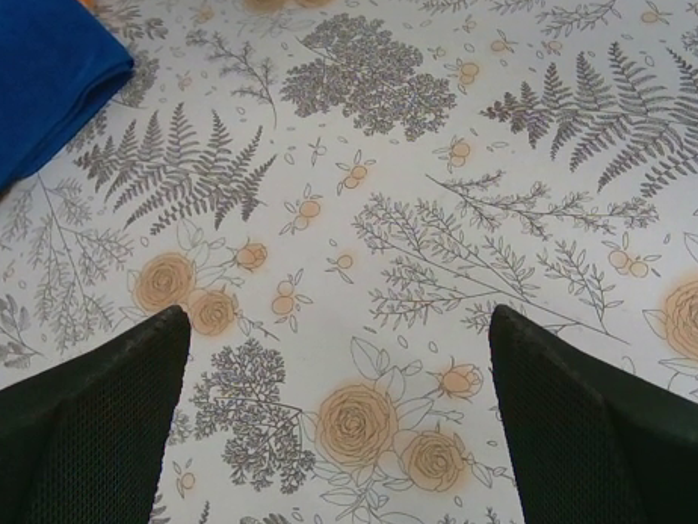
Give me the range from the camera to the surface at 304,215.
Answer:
Approximately 351 mm.
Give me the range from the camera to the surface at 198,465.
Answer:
Approximately 304 mm.
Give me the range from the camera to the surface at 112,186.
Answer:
Approximately 400 mm.
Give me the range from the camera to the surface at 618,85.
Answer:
Approximately 333 mm.
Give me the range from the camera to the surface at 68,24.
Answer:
Approximately 416 mm.
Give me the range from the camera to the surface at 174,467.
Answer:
Approximately 307 mm.
